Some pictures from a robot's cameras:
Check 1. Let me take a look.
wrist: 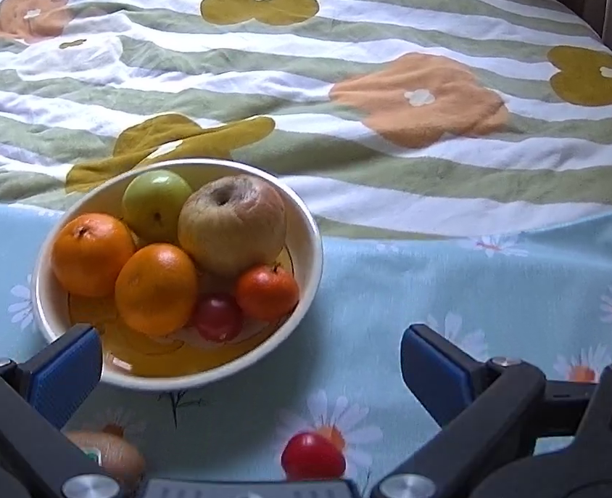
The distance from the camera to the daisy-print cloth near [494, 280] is 15.2 inches.
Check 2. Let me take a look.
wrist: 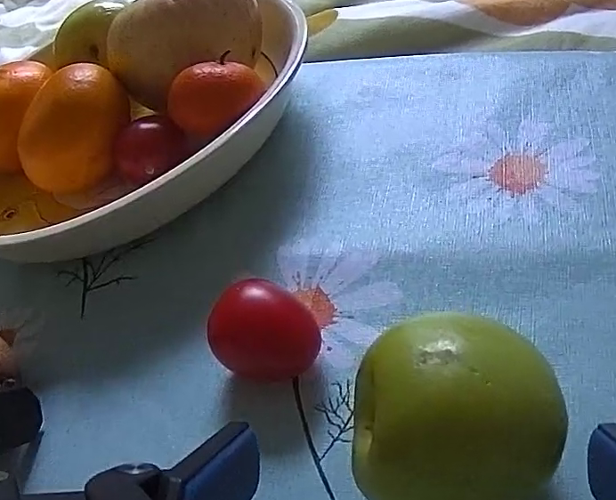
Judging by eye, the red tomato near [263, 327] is 7.7 inches from the camera.
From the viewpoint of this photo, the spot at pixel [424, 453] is 4.7 inches away.
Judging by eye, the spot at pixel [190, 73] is 10.2 inches from the camera.
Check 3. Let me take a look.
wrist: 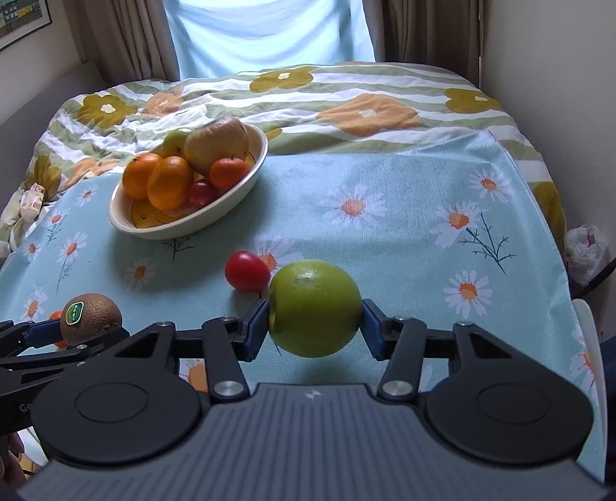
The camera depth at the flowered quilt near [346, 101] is 33.0 inches.
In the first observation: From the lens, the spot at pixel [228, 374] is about 11.8 inches away.
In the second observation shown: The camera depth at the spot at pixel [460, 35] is 25.6 inches.
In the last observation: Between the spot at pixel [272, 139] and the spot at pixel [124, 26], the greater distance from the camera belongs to the spot at pixel [124, 26].
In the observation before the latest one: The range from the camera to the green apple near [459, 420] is 4.7 inches.
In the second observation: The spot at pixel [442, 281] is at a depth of 8.6 inches.
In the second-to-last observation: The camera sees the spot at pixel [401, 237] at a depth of 9.3 inches.
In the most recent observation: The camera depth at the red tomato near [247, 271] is 8.1 inches.
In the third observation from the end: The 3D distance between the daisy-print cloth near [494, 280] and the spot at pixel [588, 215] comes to 14.1 inches.
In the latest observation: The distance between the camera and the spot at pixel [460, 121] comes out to 26.1 inches.
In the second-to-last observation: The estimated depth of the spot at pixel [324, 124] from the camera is 11.6 inches.
